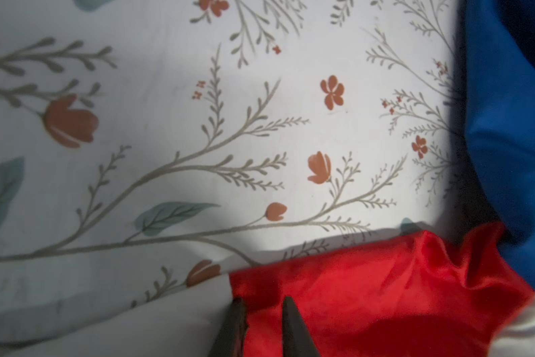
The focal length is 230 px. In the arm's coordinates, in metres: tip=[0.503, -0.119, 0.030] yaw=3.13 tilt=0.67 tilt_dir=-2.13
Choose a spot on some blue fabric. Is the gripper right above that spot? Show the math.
Blue fabric: at (524, 16)
Spot straight below the gripper: (258, 304)
Gap right in the image ≈ 0.181 m
Gap up in the image ≈ 0.156 m
Image right, in the arm's axes = (cos(yaw), sin(yaw)) = (cos(3.13), sin(3.13)) = (-1.000, 0.012)
Image up, in the arm's axes = (-sin(yaw), cos(yaw)) = (-0.012, -1.000)
Move = gap right · image right + gap up · image up = 0.181 · (-1.000, 0.012) + 0.156 · (-0.012, -1.000) = (-0.183, -0.154) m
Target = tip + move = (0.503, -0.119) + (-0.183, -0.154) = (0.320, -0.273) m
Distance to move = √((-0.183)² + (-0.154)²) = 0.239 m
Lined up (within 0.02 m)? 0.239 ≥ 0.02, so no
